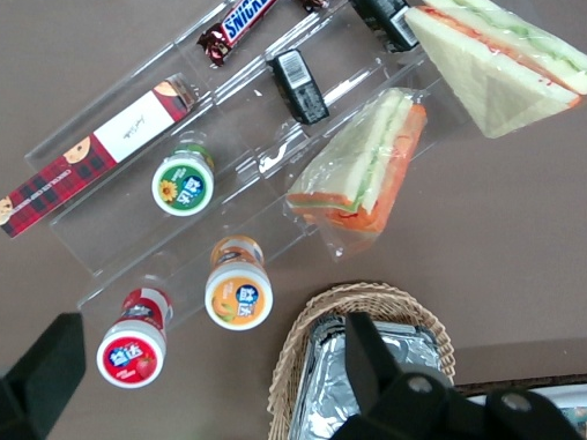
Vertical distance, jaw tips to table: 41.9 cm.
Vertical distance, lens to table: 56.0 cm.
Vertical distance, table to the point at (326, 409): 9.7 cm.
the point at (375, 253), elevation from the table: 0.0 cm.
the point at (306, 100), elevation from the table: 14.3 cm.
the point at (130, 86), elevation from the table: 0.0 cm.
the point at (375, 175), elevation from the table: 23.2 cm.
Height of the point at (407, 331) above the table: 7.9 cm.
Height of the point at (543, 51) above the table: 23.2 cm.
